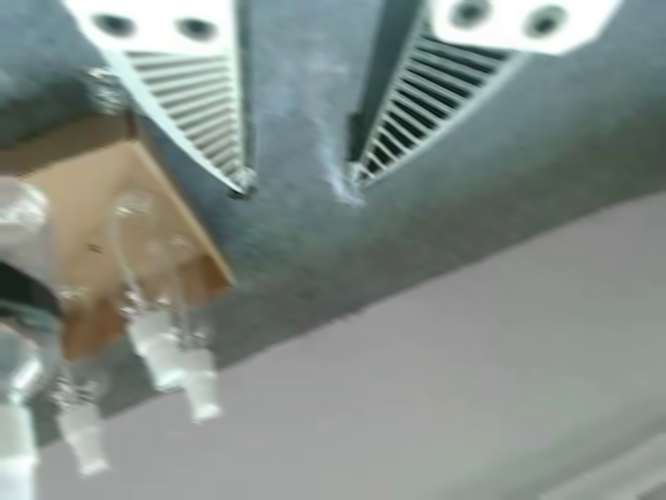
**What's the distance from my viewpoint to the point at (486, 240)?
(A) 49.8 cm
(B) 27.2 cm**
A

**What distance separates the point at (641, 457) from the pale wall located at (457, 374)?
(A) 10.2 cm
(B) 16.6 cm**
B

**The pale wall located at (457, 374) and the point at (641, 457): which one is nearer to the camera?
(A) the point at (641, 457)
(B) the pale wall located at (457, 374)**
A

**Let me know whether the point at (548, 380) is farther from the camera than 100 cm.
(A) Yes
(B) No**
B

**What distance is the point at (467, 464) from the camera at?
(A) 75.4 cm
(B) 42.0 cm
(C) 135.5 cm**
B

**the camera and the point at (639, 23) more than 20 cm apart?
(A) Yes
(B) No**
A

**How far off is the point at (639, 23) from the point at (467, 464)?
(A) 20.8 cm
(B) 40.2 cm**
B

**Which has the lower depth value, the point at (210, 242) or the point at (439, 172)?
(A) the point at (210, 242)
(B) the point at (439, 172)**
A

